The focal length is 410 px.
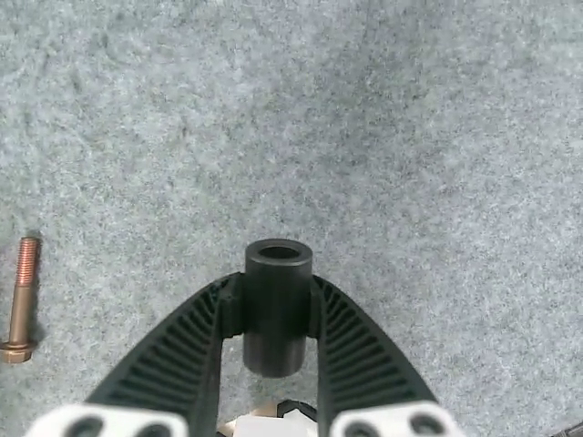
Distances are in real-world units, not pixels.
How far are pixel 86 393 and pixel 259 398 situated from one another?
10.9 cm

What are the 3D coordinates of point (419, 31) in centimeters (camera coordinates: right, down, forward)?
(7.4, -11.6, 25.6)

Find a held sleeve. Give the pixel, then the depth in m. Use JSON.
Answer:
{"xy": [278, 274], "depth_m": 0.116}

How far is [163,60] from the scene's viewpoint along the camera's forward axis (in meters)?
0.253

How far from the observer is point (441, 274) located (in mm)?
262

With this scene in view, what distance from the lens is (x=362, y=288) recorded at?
261mm

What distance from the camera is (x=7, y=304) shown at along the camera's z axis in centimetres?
25.7

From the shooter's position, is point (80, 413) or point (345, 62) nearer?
point (80, 413)

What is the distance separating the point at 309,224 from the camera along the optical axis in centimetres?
25.9

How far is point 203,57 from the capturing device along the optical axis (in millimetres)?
253

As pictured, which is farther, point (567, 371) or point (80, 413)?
point (567, 371)

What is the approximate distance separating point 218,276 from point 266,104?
11.2 centimetres

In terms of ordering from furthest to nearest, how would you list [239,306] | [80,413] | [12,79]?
1. [12,79]
2. [239,306]
3. [80,413]

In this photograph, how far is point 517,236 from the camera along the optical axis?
0.262 m

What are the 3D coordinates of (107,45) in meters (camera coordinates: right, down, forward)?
(-0.118, -0.106, 0.252)

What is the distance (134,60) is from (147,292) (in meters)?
0.144

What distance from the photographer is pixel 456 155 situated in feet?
0.851

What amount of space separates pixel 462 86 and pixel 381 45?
57mm

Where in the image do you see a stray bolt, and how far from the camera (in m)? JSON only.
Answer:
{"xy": [21, 298], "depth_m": 0.248}
